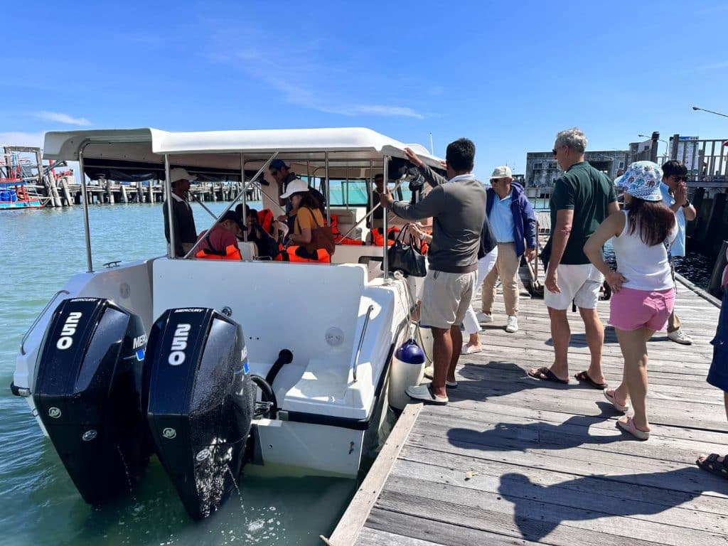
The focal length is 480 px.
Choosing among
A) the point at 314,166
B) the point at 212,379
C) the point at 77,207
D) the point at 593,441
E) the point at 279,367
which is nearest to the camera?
the point at 212,379

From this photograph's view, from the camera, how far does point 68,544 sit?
2.92 meters

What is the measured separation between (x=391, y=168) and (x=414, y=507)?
2825 millimetres

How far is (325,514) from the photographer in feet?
10.2

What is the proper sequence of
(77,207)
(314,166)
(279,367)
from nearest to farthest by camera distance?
(279,367), (314,166), (77,207)

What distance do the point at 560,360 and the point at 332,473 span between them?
80.0 inches

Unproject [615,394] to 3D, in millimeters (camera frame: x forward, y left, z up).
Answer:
(3359, -1762, -850)

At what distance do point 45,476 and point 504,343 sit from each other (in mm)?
4313

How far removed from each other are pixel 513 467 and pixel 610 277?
1247 millimetres

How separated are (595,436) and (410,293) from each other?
6.75 feet

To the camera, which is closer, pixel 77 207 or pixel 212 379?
pixel 212 379

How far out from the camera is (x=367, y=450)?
11.9ft

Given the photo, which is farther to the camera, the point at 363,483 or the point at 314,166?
the point at 314,166

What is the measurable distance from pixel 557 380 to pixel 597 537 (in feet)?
5.82

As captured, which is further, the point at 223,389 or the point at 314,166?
the point at 314,166

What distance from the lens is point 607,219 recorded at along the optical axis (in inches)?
108

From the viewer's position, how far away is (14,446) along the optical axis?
443cm

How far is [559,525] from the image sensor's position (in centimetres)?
233

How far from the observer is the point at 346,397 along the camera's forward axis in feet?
9.62

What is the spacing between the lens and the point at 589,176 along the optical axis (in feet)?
11.0

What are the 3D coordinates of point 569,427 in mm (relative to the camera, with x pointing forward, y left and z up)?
(3201, -1375, -1033)

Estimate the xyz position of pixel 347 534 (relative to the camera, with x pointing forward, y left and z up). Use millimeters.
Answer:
(2326, 81, -1269)

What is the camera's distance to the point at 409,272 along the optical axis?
407 cm
